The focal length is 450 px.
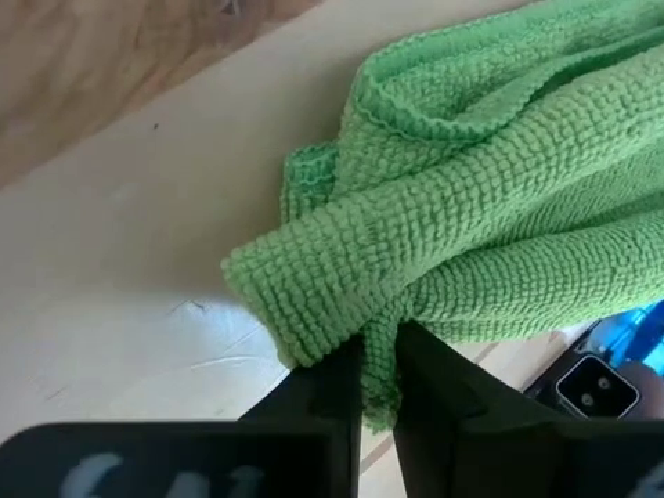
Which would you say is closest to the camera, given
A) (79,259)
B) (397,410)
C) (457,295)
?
(79,259)

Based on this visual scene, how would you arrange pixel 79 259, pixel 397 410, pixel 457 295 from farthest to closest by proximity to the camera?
1. pixel 457 295
2. pixel 397 410
3. pixel 79 259

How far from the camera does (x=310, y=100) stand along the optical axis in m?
0.07

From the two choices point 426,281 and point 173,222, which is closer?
point 173,222

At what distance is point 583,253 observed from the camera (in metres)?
0.12

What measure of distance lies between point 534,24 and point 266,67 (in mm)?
72

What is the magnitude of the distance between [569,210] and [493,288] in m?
0.03

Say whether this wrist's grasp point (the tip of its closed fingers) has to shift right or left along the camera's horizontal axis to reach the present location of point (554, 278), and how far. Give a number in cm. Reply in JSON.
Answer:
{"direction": "right", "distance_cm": 4.8}

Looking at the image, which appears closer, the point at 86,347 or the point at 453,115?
the point at 86,347

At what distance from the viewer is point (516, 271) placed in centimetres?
11.2

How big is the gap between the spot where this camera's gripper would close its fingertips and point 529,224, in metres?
0.05

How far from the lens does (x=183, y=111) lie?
0.197 feet

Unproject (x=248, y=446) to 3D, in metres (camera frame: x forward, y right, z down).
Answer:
(0.035, -0.007, 0.015)

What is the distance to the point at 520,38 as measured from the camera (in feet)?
0.33

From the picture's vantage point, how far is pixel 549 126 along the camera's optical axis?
0.10 metres

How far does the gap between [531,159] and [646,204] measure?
6.2 cm

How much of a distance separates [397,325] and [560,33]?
0.08 metres

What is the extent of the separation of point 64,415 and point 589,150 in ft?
0.38

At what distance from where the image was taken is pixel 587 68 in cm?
10.7

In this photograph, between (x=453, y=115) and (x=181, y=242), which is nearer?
(x=181, y=242)

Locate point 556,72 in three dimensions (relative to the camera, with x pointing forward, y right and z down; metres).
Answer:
(0.102, 0.051, -0.040)

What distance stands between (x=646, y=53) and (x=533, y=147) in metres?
0.04

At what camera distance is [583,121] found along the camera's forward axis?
0.10 meters

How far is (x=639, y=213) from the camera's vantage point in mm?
130

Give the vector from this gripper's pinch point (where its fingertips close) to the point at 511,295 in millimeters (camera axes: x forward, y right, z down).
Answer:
(2, 35, -9)

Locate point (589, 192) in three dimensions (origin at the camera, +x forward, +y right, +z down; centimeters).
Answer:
(12.0, 6.9, -1.5)
